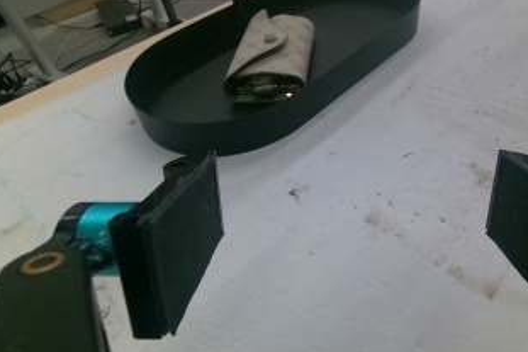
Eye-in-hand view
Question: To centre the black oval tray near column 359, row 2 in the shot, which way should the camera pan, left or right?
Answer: right

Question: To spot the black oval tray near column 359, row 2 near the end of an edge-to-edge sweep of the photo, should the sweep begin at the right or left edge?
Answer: left

